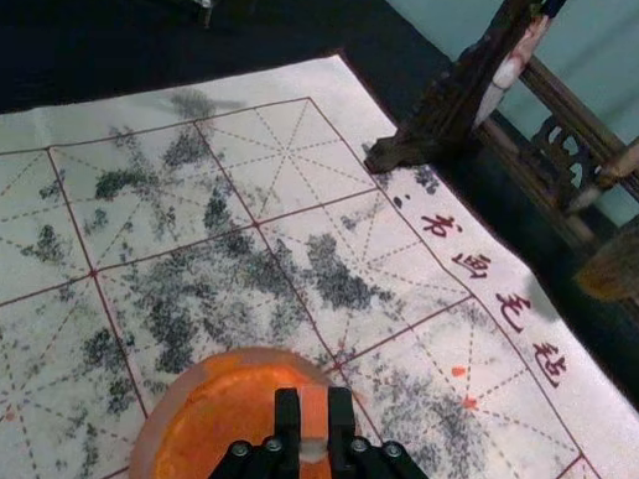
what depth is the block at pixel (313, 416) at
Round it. 15 cm
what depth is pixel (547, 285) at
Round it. 33 cm
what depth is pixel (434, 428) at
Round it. 25 cm
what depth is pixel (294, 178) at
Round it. 33 cm
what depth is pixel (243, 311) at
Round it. 27 cm
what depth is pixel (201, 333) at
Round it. 25 cm
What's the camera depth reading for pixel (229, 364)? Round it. 22 cm
